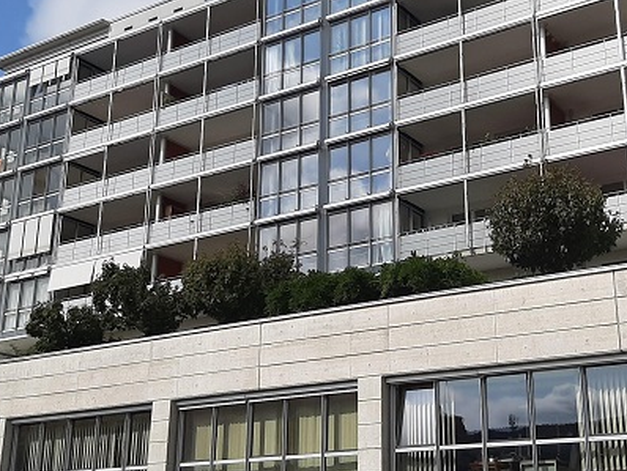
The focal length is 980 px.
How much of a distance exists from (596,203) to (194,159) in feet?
65.2

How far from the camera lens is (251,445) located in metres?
24.7

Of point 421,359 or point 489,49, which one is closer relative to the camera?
point 421,359

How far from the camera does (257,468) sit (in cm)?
2441

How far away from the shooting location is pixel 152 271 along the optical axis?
4105 centimetres

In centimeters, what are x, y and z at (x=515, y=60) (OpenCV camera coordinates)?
(741, -641, 3540)

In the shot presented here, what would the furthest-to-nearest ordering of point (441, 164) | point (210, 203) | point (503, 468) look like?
1. point (210, 203)
2. point (441, 164)
3. point (503, 468)

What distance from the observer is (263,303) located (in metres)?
31.3

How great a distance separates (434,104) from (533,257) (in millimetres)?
10786

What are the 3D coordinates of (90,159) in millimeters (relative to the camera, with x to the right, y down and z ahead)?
(-10146, -3464, 45110)

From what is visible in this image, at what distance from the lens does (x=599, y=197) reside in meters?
25.9

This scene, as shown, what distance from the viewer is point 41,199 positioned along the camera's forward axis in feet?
150

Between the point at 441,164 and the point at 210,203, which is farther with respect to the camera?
the point at 210,203

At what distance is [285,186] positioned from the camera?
37.6 m

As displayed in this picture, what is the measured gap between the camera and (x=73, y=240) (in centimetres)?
4391

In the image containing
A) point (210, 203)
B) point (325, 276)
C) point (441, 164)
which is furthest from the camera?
point (210, 203)

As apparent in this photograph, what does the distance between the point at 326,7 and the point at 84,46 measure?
14194 mm

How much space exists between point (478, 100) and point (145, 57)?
18.6m

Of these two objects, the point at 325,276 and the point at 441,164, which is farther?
the point at 441,164

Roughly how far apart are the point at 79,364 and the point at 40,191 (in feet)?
62.3

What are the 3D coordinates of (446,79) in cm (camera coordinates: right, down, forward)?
(502, -589, 3659)

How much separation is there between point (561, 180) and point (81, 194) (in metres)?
24.7

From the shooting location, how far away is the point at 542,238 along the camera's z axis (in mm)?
25217
